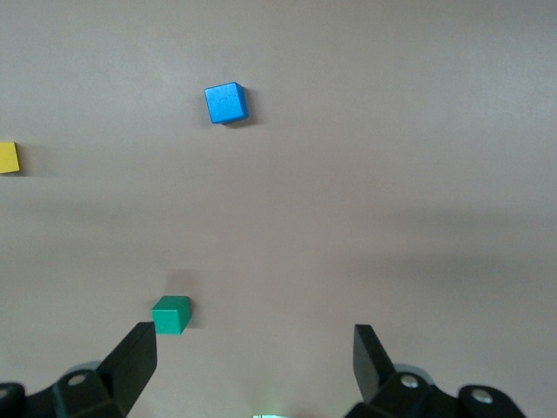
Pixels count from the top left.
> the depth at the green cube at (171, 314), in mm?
The camera is 575 millimetres from the green cube at (171, 314).
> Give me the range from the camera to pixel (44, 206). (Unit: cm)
Its depth is about 59.6 centimetres.
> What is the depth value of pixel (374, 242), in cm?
Close to 56.5 centimetres.
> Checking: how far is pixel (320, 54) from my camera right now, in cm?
The depth is 50.2 centimetres.
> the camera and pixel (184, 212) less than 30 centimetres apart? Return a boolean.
false
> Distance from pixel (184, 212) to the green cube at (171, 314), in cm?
Straight line: 17.8 centimetres.
